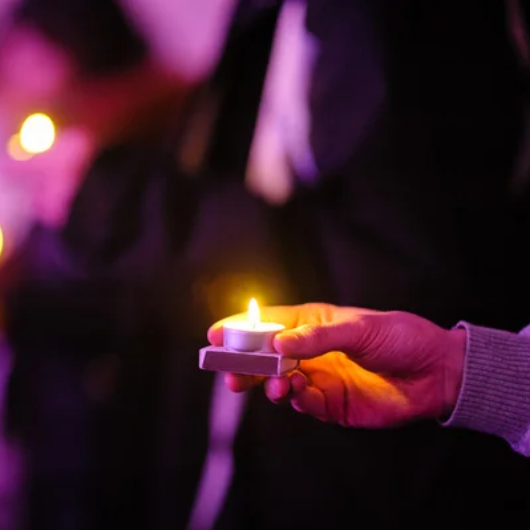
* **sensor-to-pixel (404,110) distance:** 89.8 cm
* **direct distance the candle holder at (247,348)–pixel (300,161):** 35.0 cm
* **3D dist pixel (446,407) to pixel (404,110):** 28.2 cm
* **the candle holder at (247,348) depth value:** 64.7 cm
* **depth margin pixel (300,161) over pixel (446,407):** 21.9 cm
